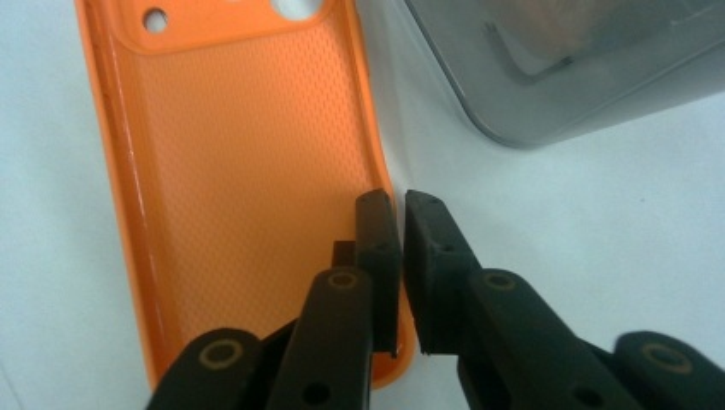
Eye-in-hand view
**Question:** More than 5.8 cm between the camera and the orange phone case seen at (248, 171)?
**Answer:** Yes.

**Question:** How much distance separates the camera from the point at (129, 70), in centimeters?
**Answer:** Approx. 11.1 cm.

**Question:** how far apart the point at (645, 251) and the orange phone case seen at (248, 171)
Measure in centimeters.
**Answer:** Approx. 12.6 cm.

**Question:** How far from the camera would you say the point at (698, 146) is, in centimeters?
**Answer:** Approx. 11.6 cm.

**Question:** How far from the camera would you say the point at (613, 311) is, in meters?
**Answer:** Approx. 0.116 m.

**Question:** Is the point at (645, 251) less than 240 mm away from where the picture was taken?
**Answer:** Yes.

